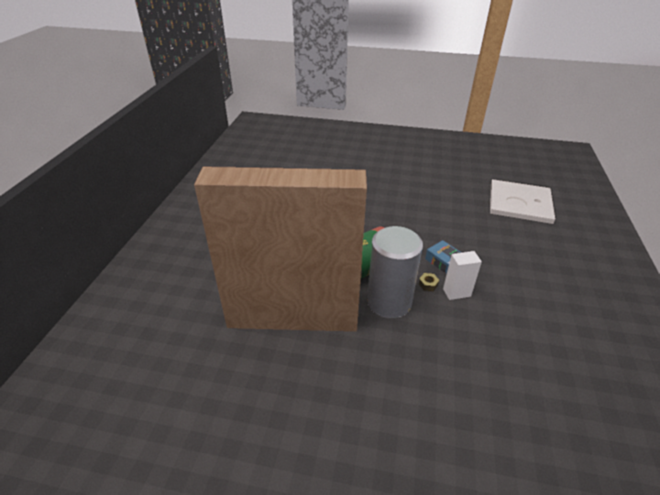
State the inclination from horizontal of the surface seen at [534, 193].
around 0 degrees

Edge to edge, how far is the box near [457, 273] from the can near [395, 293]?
around 5.8 centimeters

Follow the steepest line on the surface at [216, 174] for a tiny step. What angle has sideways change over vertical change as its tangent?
around 90 degrees

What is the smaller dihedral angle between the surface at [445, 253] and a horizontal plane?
around 0 degrees

